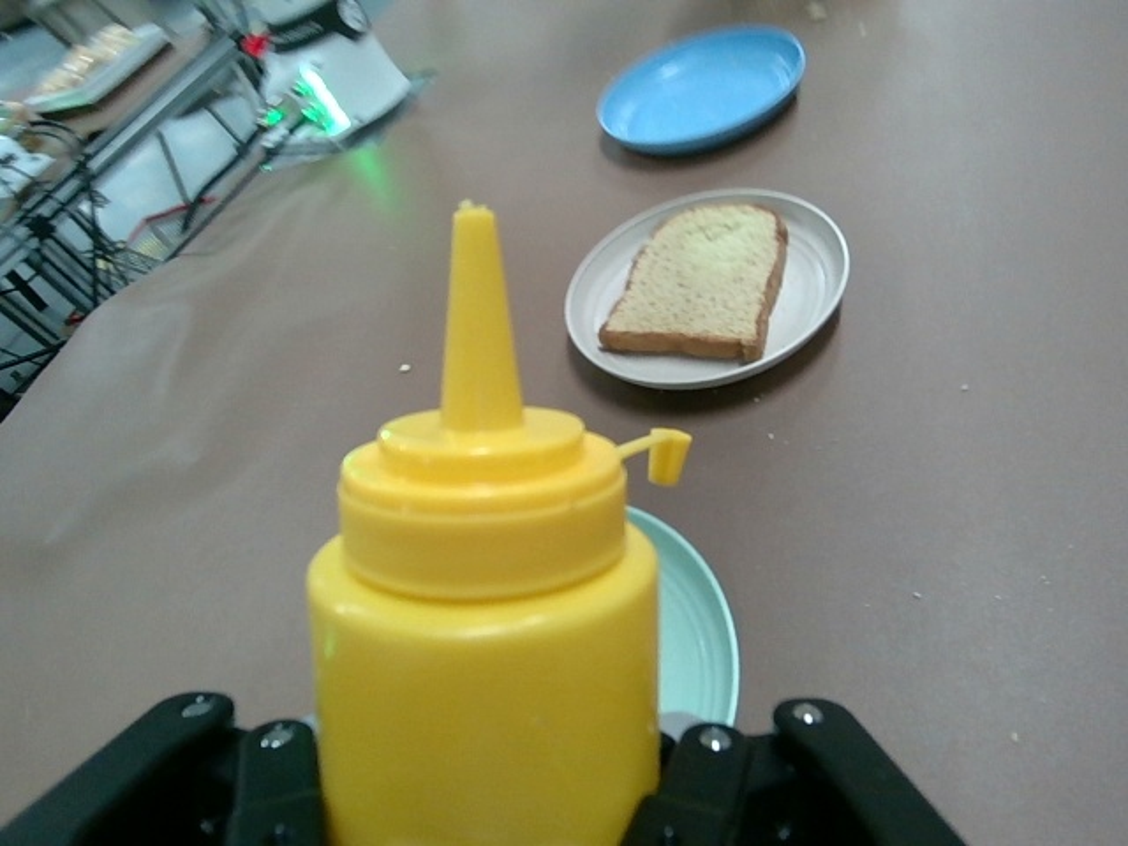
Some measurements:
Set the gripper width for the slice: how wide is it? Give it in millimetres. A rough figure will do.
~109 mm.

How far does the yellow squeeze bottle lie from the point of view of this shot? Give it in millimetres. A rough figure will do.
~84 mm.

